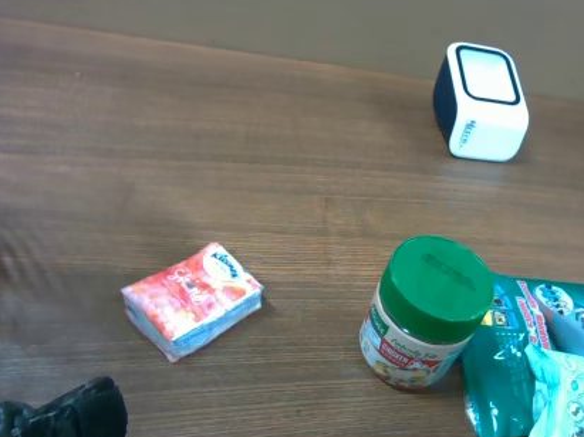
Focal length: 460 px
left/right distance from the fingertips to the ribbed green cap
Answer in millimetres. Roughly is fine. 43 mm to the right.
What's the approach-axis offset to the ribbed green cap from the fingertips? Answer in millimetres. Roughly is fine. 156 mm.
